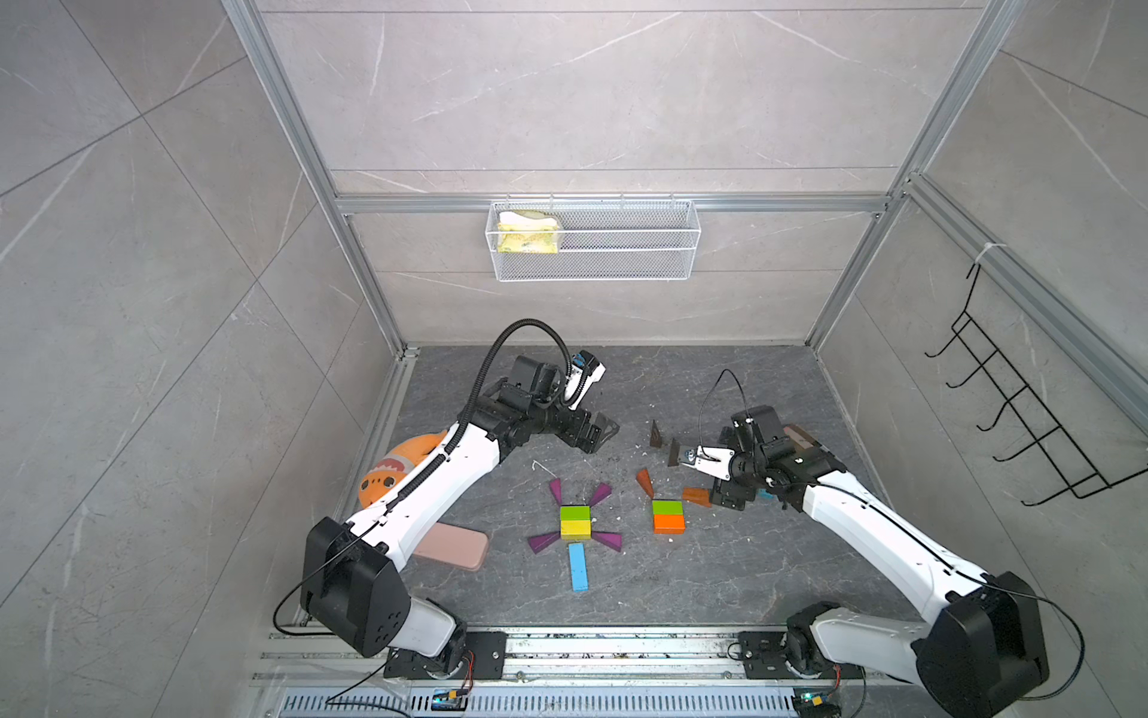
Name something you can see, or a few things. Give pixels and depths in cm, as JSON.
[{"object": "yellow block", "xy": [569, 530], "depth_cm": 86.4}, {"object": "orange block", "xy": [672, 525], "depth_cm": 87.7}, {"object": "purple wedge", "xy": [603, 490], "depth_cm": 93.2}, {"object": "purple wedge", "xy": [537, 542], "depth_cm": 86.0}, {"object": "purple wedge", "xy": [613, 541], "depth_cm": 85.9}]
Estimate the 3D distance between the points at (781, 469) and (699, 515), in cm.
36.9
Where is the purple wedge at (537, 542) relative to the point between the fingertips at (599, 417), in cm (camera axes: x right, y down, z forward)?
-11.9, 25.2, 6.8
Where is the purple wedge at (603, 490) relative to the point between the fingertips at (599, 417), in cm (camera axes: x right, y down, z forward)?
1.4, 16.9, 14.0
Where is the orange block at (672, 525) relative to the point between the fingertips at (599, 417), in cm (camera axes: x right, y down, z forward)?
15.0, 22.3, 8.5
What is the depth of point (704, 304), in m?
1.17
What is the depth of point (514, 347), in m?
1.23
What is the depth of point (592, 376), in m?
0.71
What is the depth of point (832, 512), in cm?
53.2
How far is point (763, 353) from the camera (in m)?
1.22
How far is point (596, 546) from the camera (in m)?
0.87
